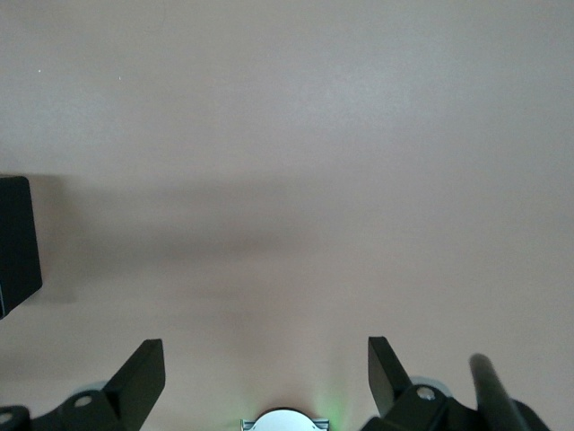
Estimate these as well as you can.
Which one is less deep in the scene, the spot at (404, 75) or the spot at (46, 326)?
the spot at (404, 75)
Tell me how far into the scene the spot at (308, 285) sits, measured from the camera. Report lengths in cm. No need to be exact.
67 cm
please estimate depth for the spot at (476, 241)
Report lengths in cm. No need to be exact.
63 cm
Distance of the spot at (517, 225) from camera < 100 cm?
yes
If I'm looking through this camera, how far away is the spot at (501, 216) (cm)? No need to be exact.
62 cm
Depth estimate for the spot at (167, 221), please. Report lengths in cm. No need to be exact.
65 cm
